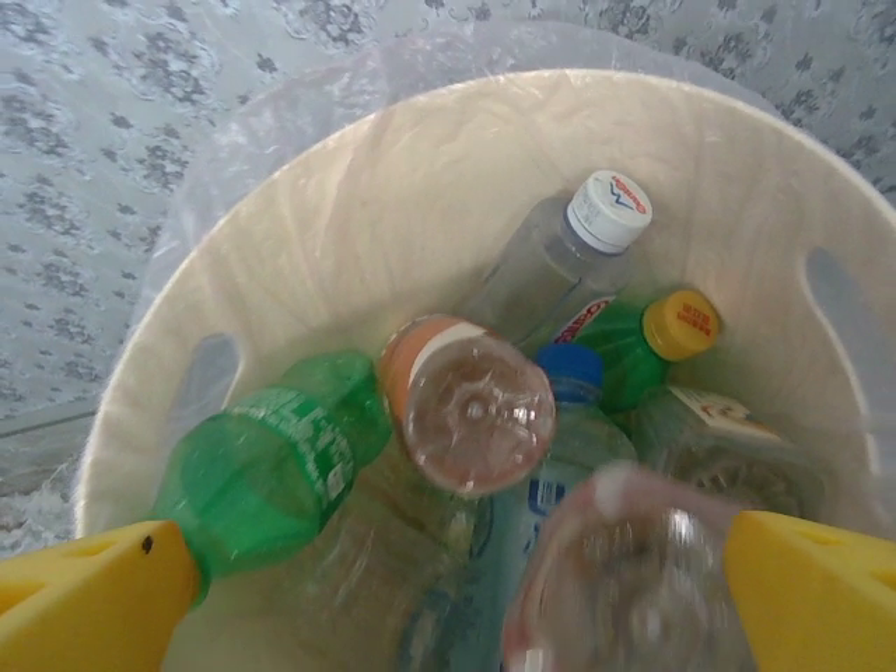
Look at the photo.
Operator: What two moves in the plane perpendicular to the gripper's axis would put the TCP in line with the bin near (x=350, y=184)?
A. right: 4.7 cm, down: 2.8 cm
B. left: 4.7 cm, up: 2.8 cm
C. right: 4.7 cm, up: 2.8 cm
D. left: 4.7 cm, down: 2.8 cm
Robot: B. left: 4.7 cm, up: 2.8 cm
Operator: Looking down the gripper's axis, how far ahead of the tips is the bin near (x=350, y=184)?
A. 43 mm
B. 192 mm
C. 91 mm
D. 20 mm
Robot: B. 192 mm
